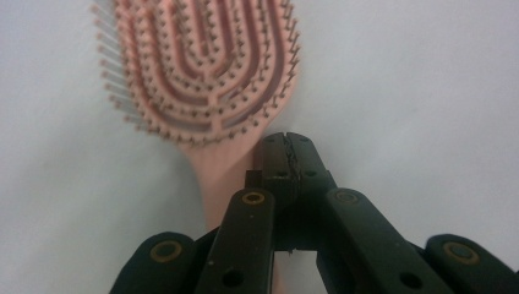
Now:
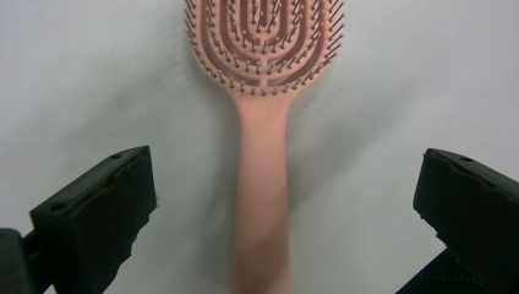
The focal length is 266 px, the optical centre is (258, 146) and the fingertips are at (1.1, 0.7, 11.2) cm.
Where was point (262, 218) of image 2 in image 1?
out of view
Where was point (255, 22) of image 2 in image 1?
[194, 54]
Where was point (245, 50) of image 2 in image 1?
[188, 91]
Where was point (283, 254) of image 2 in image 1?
out of view
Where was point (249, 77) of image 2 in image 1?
[197, 123]
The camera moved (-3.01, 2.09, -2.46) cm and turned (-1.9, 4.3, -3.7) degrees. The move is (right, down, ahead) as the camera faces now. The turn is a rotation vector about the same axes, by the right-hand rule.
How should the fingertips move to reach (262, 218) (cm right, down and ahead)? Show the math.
Match in image 1: out of view, so can't triangulate
Depth ~ 10.1 cm
Right of the camera = (x - centre x) * depth / focal length = (262 - 258) * 10.1 / 266 = 0.2 cm
Down from the camera = (y - centre y) * depth / focal length = (218 - 146) * 10.1 / 266 = 2.7 cm
From the fingertips = (right, down, depth) - fingertips = (0.2, 2.7, 10.1) - (1.1, 0.7, 11.2) = (-0.9, 2.0, -1.1) cm
Is that point where the fingertips would close? maybe
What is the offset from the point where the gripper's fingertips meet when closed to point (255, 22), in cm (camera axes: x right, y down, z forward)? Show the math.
Match in image 1: (194, 54)
Lens distortion: small
Corrected for the turn = (194, 54) rotated by (1.9, -4.3, 3.7) degrees = (178, 37)
Disparity in x = 178 - 255 = -77 px
Pixels from centre = 178 - 258 = -80 px
Depth = (focal length * move right - pixels from centre * move ahead) / disparity = (266 * (-3.01) - (-80) * (-2.46)) / (-77) = (-800.66 - 196.8) / (-77) = -997.46 / (-77) = 13.0 cm
Right of the camera = (x - centre x) * depth / focal length = (255 - 258) * 13.0 / 266 = -0.1 cm
Down from the camera = (y - centre y) * depth / focal length = (22 - 146) * 13.0 / 266 = -6.1 cm
From the fingertips = (right, down, depth) - fingertips = (-0.1, -6.1, 13.0) - (1.1, 0.7, 11.2) = (-1.2, -6.8, 1.8) cm
Is that point where the fingertips would close? no
